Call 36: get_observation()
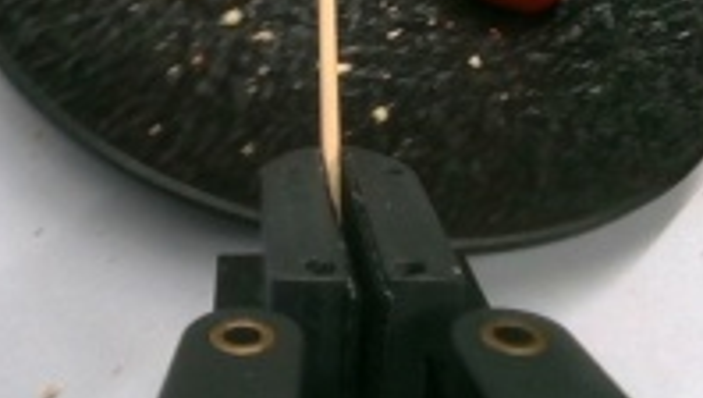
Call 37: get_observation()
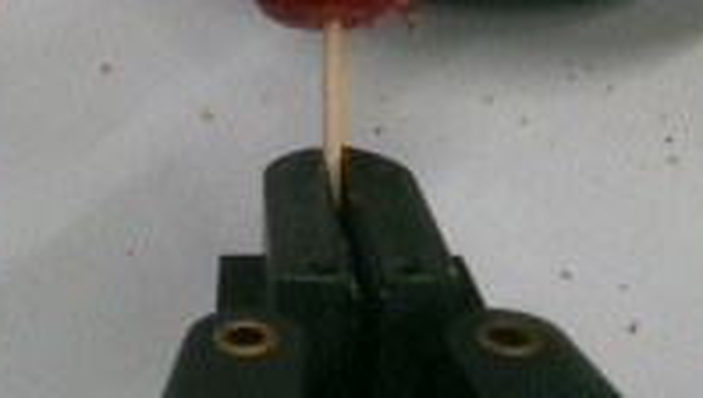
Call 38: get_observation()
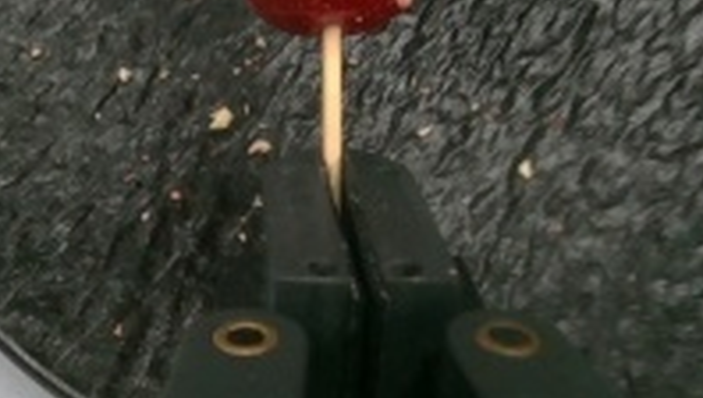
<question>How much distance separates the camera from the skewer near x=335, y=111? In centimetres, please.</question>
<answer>The camera is 10.5 centimetres from the skewer near x=335, y=111.</answer>
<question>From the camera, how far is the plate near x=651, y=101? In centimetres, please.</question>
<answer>Roughly 16.9 centimetres.</answer>
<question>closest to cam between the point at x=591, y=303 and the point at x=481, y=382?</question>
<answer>I'd say the point at x=481, y=382.</answer>
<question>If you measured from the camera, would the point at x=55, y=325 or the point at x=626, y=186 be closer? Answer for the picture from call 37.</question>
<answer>Should be the point at x=55, y=325.</answer>
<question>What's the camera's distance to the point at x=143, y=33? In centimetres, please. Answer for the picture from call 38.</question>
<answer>Depth: 15.4 centimetres.</answer>
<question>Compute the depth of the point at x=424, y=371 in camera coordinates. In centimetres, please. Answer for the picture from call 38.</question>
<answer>It's 8.0 centimetres away.</answer>
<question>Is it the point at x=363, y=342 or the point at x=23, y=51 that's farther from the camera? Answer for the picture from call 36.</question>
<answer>The farther one is the point at x=23, y=51.</answer>
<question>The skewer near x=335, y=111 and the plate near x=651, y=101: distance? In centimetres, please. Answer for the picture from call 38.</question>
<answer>roughly 9.1 centimetres</answer>
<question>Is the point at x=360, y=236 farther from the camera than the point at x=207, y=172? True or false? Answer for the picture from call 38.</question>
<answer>False</answer>
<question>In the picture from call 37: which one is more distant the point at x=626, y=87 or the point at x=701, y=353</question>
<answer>The point at x=626, y=87 is further away.</answer>
